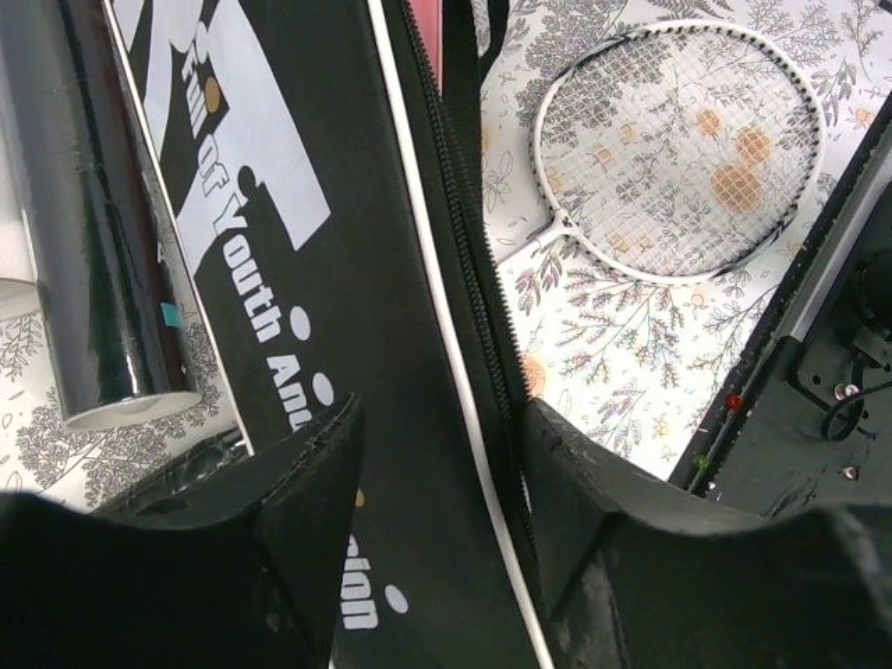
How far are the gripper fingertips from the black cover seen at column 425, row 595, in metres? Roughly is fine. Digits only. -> 0.06
